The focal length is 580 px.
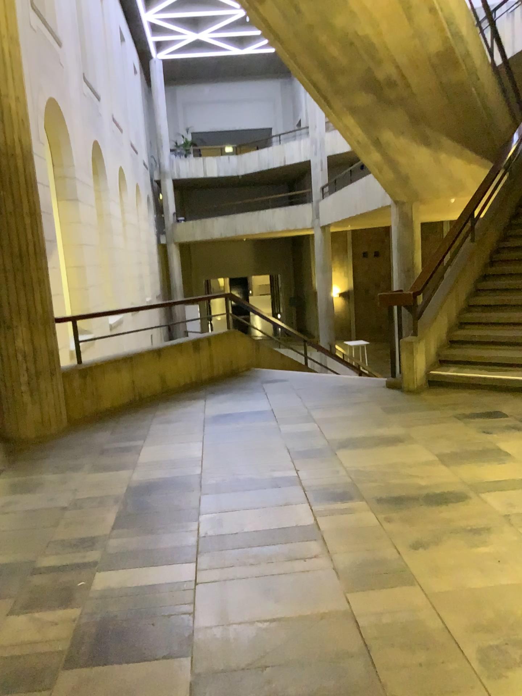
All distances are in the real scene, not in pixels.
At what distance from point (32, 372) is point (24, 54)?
2511mm

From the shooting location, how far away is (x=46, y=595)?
242 centimetres

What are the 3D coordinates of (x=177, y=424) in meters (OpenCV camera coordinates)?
(-0.68, 0.68, 4.72)

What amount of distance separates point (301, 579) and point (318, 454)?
57.7 inches

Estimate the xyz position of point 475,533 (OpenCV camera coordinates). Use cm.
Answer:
(100, 90, 269)

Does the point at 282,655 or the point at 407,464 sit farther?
the point at 407,464

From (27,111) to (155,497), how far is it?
3189 millimetres

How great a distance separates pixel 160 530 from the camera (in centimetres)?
291

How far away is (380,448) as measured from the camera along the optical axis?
3871mm

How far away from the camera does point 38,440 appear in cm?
465

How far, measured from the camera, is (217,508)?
3.12 m

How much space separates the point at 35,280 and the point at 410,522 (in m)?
3.33

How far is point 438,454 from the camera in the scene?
3.69 metres

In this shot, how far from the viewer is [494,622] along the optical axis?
2.06 metres

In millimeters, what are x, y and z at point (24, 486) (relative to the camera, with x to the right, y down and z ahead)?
(-1476, 917, 3629)

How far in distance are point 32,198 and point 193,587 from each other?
3340mm

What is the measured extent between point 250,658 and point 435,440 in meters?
2.36

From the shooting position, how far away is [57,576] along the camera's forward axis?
2555mm

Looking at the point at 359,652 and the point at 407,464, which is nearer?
the point at 359,652

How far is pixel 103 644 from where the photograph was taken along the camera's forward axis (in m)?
2.08
